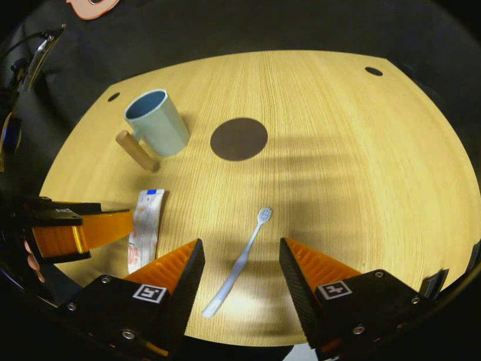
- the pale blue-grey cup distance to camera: 22.0 cm
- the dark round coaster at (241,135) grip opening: 8.6 cm
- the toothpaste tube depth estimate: 19.8 cm
